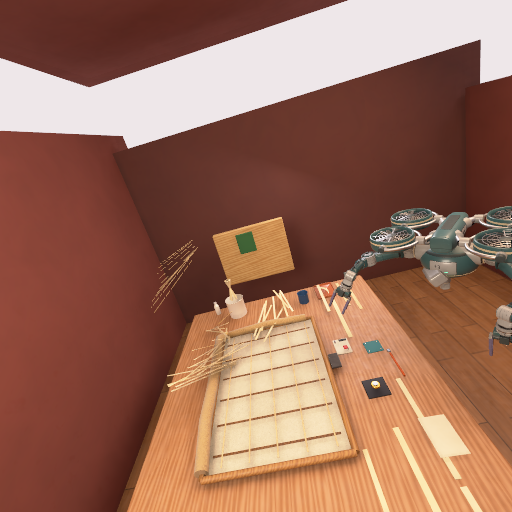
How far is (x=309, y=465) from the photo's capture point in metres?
1.262

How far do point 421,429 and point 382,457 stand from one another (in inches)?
8.97

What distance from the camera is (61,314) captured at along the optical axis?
6.516ft

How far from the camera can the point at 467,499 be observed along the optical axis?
1.028 m

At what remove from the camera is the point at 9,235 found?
5.753 feet

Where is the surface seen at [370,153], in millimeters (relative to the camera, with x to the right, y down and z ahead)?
(1312, -1175, 3261)

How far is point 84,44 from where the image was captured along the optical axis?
239.4 centimetres

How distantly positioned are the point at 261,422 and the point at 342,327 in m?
0.881

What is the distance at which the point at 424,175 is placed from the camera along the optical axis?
11.008ft

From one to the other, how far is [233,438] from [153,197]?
2799mm

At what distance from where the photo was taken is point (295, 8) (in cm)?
292.9

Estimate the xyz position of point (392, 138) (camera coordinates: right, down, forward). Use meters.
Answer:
(1.537, -1.323, 3.203)

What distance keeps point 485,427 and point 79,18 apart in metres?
3.946

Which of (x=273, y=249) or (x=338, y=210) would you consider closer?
(x=273, y=249)

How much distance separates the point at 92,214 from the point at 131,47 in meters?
1.635

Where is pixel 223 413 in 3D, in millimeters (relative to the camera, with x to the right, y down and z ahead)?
(-187, 905, 1635)

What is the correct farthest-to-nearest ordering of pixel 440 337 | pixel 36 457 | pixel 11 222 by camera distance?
1. pixel 440 337
2. pixel 11 222
3. pixel 36 457

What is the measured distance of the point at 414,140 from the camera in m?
3.212

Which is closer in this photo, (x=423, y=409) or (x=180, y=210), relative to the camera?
(x=423, y=409)

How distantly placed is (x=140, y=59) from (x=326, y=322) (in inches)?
128.94

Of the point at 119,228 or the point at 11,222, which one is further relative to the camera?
the point at 119,228

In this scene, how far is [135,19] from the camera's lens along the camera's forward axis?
2246 mm

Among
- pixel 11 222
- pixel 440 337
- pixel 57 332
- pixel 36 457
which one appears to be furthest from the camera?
pixel 440 337
